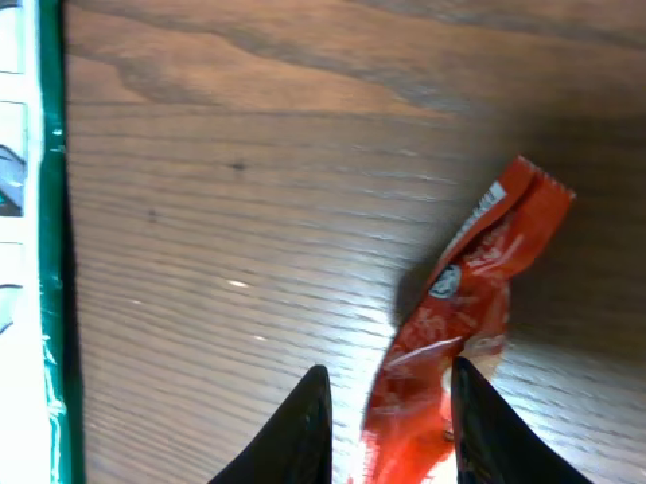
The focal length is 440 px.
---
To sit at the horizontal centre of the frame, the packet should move left.
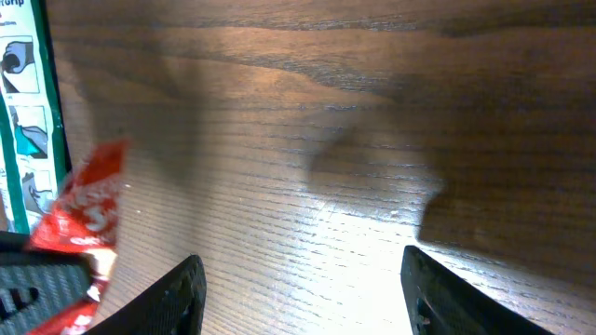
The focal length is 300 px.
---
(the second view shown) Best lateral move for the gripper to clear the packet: right.
